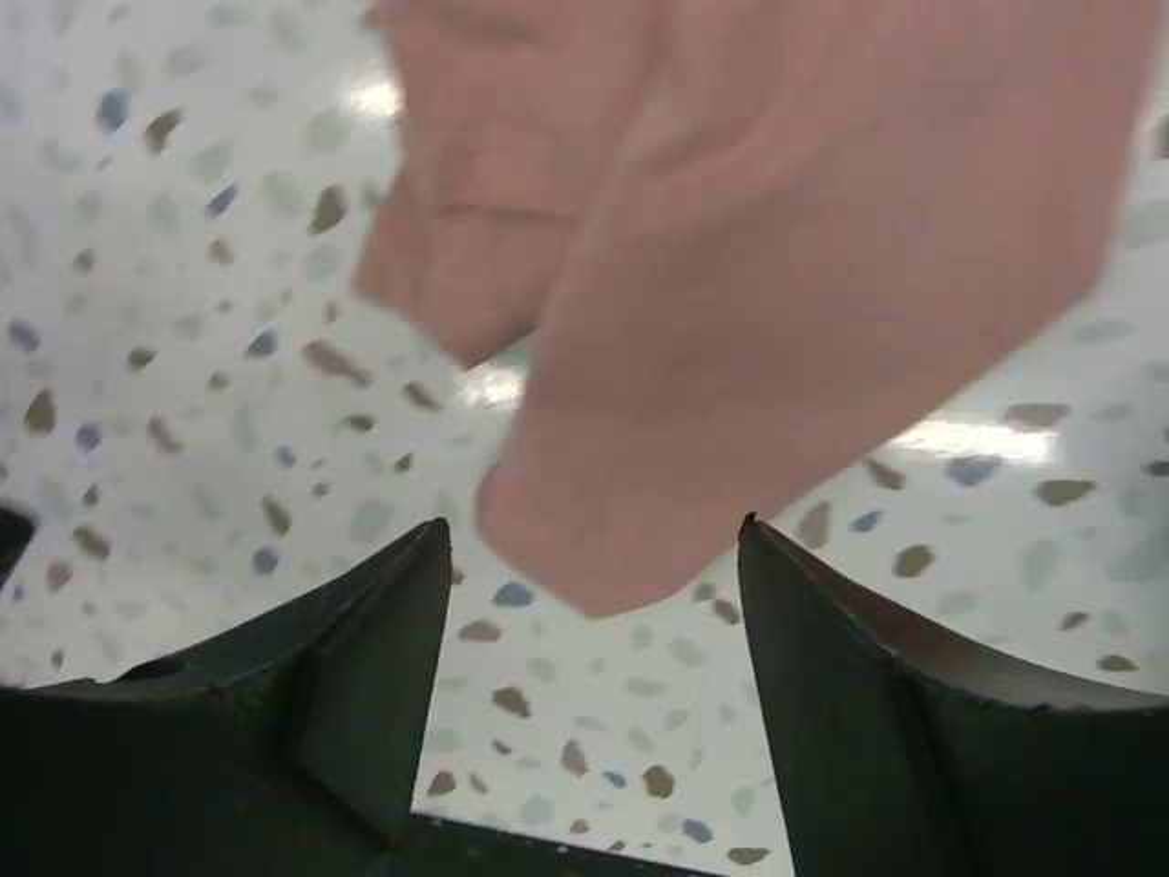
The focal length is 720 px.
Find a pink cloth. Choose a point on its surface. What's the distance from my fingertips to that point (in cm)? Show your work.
Where the fingertips would meet: at (592, 536), depth ≈ 14.9 cm
Pink cloth: at (853, 196), depth ≈ 23.7 cm
Ahead = object depth − fingertip depth = 23.7 − 14.9 = 8.8 cm
Right of the fingertips ≈ 8.6 cm
Down from the fingertips ≈ -10.2 cm
Distance = √(ahead² + right² + down²) = √(8.8² + 8.6² + (-10.2)²) = 16.0 cm
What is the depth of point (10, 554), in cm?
19.5
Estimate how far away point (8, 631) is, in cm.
38.5
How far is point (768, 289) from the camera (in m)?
0.25
